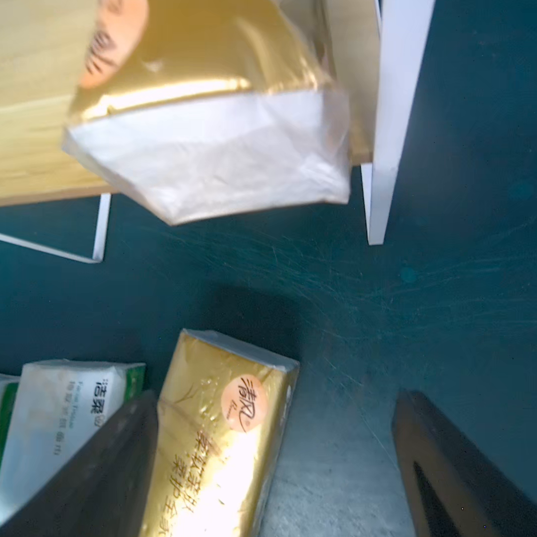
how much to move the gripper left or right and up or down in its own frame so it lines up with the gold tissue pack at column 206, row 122 Left by 0.7 inches and up by 2.8 inches.
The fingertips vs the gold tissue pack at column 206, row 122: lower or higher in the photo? Lower.
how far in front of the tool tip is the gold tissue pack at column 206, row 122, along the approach 1.2 inches.
